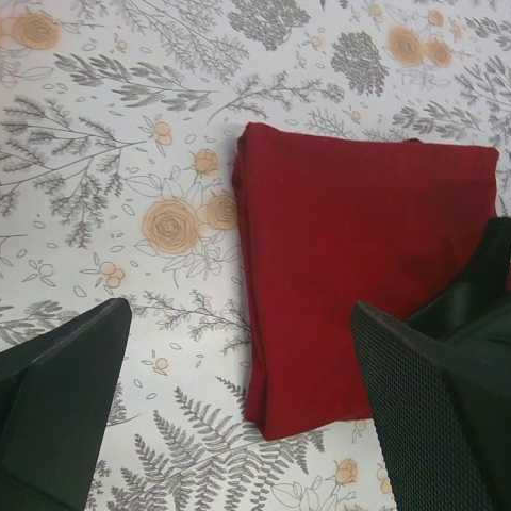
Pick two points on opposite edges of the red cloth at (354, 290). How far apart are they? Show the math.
Actual size ~ 21.1 cm
Edge pixels: (341, 419), (369, 142)
Size in pixels = sqrt((369 - 341)**2 + (419 - 142)**2) = 278 px
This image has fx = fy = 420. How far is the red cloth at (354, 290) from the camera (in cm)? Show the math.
Depth = focal length * actual size / size in pixels = 420 * 21.1 / 278 = 31.9 cm
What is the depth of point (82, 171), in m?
0.276
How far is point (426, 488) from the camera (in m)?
0.088
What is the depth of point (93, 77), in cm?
28.7
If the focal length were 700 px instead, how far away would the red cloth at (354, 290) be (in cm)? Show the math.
Depth = focal length * actual size / size in pixels = 700 * 21.1 / 278 = 53.1 cm
